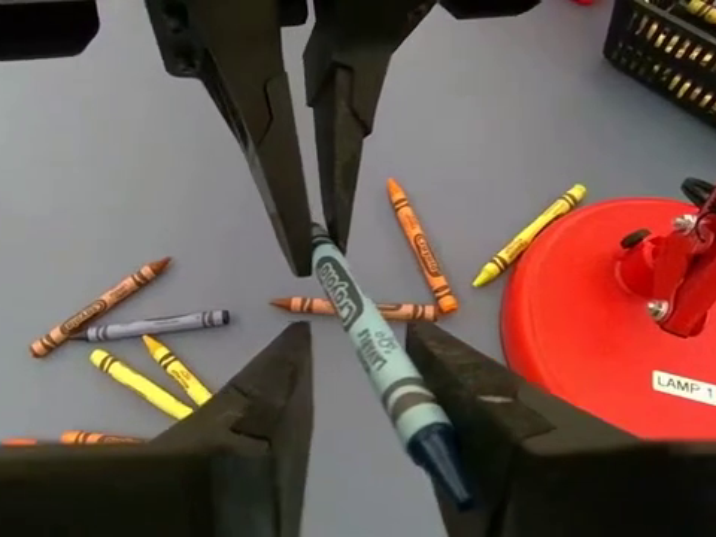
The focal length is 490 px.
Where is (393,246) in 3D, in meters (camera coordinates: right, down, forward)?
(0.020, -0.013, 0.288)

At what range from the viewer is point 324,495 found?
0.23 metres

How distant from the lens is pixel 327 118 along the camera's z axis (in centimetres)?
13.2

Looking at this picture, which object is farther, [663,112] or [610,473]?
[663,112]

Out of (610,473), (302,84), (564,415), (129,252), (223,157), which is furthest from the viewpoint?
(302,84)

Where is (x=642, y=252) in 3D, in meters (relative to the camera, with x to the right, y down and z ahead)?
(0.129, -0.007, 0.235)

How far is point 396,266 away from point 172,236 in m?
0.14

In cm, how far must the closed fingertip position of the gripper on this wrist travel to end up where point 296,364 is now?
3.0

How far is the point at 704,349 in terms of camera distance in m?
0.24

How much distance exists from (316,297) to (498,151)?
152 mm

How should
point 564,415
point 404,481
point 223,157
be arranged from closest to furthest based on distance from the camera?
point 564,415, point 404,481, point 223,157

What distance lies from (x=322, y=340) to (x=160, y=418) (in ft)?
0.31

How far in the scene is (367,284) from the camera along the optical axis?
0.910 ft

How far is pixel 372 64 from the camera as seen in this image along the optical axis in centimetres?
12.5

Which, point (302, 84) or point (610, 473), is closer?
point (610, 473)

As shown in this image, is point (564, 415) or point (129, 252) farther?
point (129, 252)

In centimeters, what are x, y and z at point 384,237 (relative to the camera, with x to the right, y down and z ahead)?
(1.5, -1.8, 29.1)

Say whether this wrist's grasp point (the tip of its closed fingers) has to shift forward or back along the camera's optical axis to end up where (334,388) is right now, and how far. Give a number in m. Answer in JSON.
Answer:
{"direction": "forward", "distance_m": 0.142}

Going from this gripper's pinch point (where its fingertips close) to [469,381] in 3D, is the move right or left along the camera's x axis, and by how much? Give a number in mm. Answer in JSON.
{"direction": "right", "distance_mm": 17}

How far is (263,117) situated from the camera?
0.386ft

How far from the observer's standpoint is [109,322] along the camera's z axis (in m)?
0.27

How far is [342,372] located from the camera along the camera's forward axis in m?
0.26

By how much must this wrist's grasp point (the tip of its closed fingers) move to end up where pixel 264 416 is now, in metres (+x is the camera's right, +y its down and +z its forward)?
(-0.012, 0.001, -0.045)

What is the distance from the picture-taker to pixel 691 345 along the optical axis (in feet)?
0.78

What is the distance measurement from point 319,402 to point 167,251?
130 millimetres

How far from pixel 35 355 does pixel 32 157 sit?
0.15 meters

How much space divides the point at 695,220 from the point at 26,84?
436 millimetres
